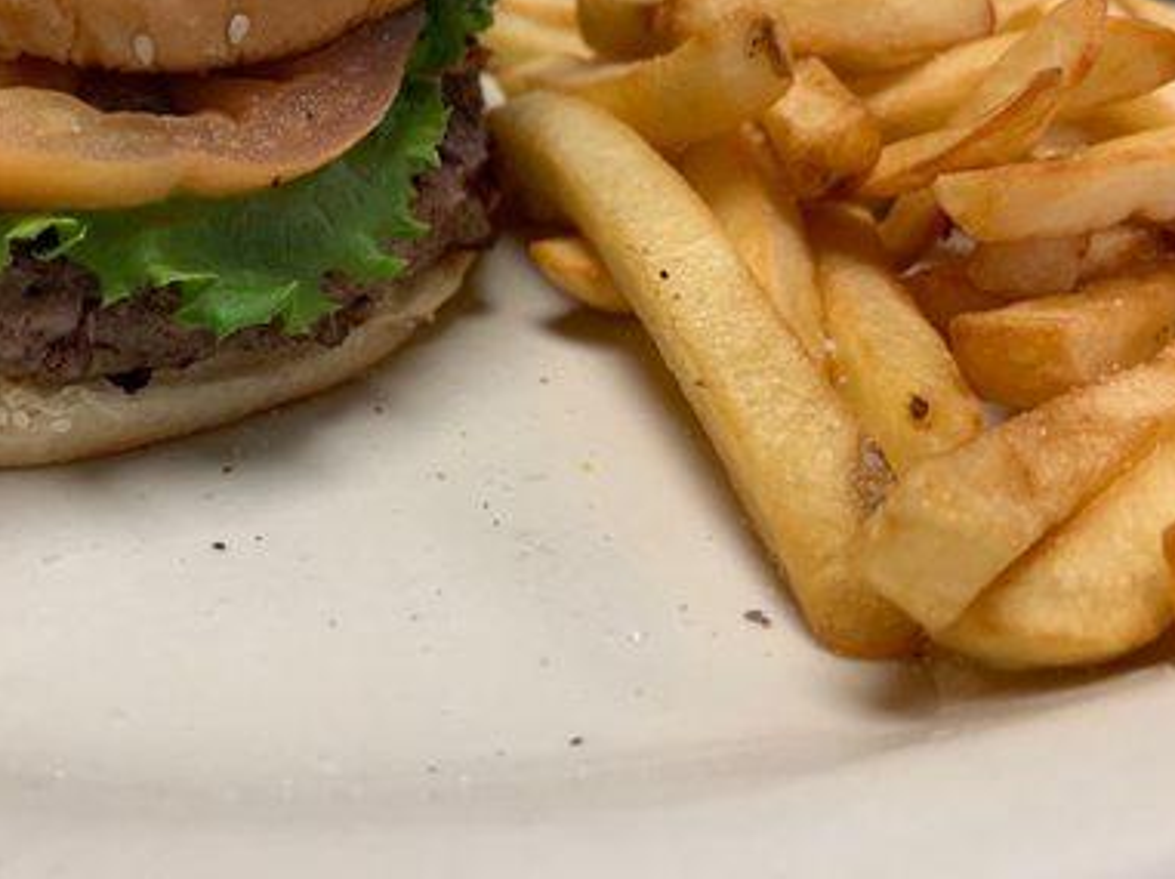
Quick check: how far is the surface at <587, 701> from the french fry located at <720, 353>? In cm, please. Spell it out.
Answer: Five centimetres
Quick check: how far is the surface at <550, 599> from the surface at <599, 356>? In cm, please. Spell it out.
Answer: Five centimetres
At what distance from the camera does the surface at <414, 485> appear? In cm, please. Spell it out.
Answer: Thirty-two centimetres
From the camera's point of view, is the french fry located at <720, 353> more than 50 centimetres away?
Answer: No
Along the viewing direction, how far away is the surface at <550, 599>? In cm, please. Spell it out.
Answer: Thirty centimetres
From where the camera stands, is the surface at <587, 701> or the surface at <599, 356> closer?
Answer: The surface at <587, 701>
